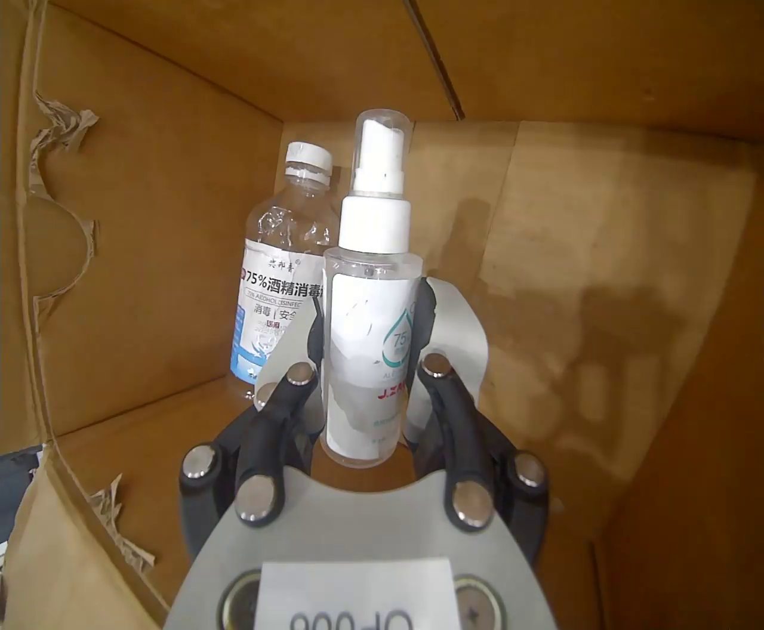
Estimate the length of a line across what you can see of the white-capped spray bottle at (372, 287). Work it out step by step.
Real span ≈ 13.5 cm
Edges: (369, 467), (376, 109)
Span in pixels = √((376 − 369)² + (467 − 109)²) = 358 px
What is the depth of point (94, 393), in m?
0.166
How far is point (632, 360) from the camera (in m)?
0.135
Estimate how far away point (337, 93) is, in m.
0.161
